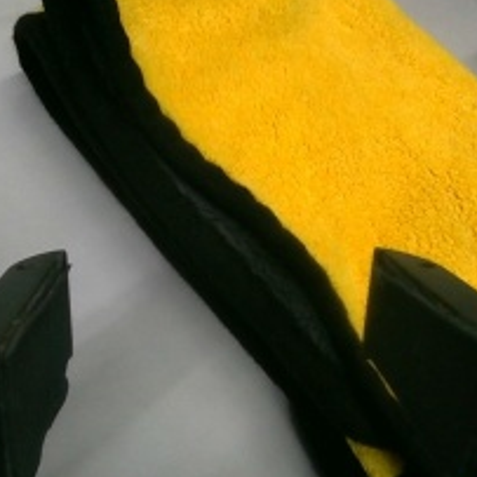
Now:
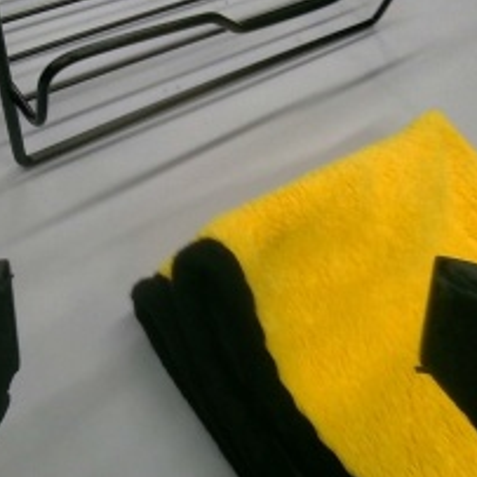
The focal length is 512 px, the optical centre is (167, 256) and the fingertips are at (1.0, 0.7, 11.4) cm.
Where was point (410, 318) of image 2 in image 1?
[279, 73]
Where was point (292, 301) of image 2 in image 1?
[165, 41]
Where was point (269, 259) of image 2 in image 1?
out of view
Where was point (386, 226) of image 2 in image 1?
out of view
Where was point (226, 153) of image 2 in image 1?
out of view
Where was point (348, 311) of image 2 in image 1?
[220, 57]
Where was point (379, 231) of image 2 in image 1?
out of view
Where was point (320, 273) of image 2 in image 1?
[193, 23]
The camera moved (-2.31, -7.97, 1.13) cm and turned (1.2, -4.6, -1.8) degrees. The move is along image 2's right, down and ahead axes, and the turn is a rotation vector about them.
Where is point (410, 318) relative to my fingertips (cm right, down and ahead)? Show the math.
In image 1: (279, 73)
Lens distortion: small
Corrected for the turn = (279, 73) rotated by (-1.2, 4.6, 1.8) degrees = (328, 86)
Parallax in y = 86 - 318 = -232 px
Pixels from centre = 86 - 256 = -170 px
Depth = (focal length × move down - pixels from centre × move ahead) / parallax = (512 × (-7.97) - (-170) × 1.13) / (-232) = (-4080.64 - (-192.1)) / (-232) = -3888.54 / (-232) = 16.8 cm
Right of the camera = (x - centre x) × depth / focal length = (410 - 167) × 16.8 / 512 = 8.0 cm
Down from the camera = (y - centre y) × depth / focal length = (318 - 256) × 16.8 / 512 = 2.0 cm
From the fingertips = (right, down, depth) - fingertips = (8.0, 2.0, 16.8) - (1.0, 0.7, 11.4) = (7.0, 1.3, 5.4) cm
Would closing now pinch that exact spot? no
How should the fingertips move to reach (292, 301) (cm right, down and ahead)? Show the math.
In image 1: (165, 41)
Lens distortion: small
Corrected for the turn = (165, 41) rotated by (-1.2, 4.6, 1.8) degrees = (213, 53)
Parallax in y = 53 - 301 = -248 px
Pixels from centre = 53 - 256 = -203 px
Depth = (focal length × move down - pixels from centre × move ahead) / parallax = (512 × (-7.97) - (-203) × 1.13) / (-248) = (-4080.64 - (-229.39)) / (-248) = -3851.25 / (-248) = 15.5 cm
Right of the camera = (x - centre x) × depth / focal length = (292 - 167) × 15.5 / 512 = 3.8 cm
Down from the camera = (y - centre y) × depth / focal length = (301 - 256) × 15.5 / 512 = 1.4 cm
From the fingertips = (right, down, depth) - fingertips = (3.8, 1.4, 15.5) - (1.0, 0.7, 11.4) = (2.8, 0.7, 4.1) cm
Would closing now pinch that exact spot? no
